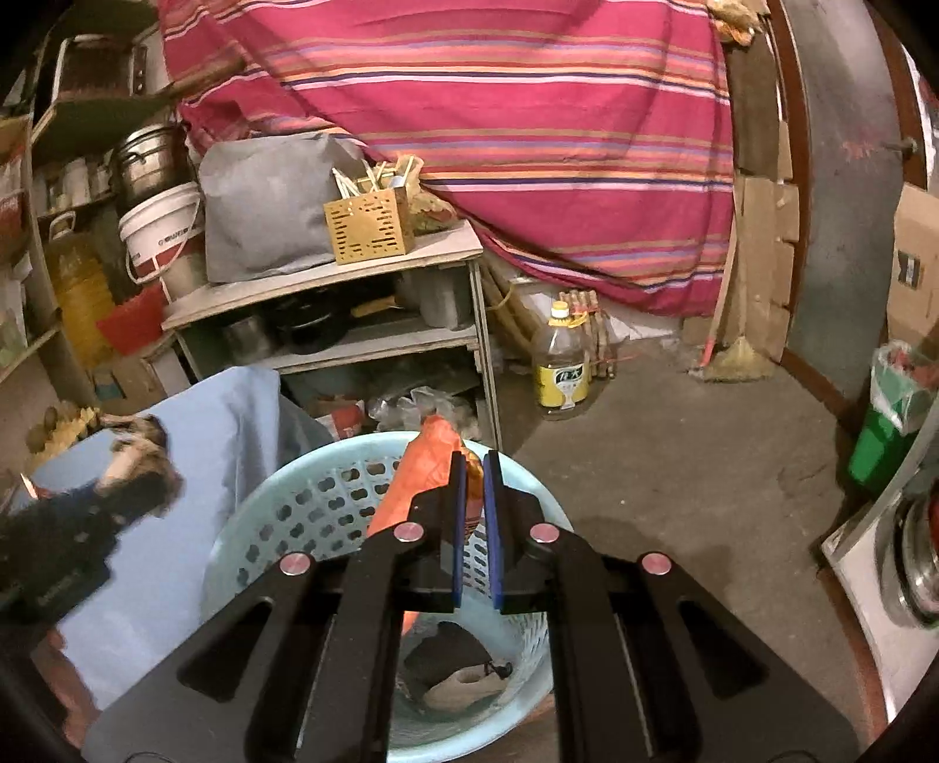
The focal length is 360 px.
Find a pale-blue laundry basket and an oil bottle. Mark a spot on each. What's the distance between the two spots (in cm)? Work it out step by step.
Pale-blue laundry basket: at (317, 504), depth ≈ 28.5 cm
Oil bottle: at (558, 348), depth ≈ 96.0 cm
Gap in the image plane ≈ 42.0 cm
Depth gap = 96.0 - 28.5 = 67.5 cm
Distance = √(gap in the image plane² + depth gap²) = √(42.0² + 67.5²) = 79.5 cm
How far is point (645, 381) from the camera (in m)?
1.152
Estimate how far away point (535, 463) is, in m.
0.921
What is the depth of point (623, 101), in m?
0.759
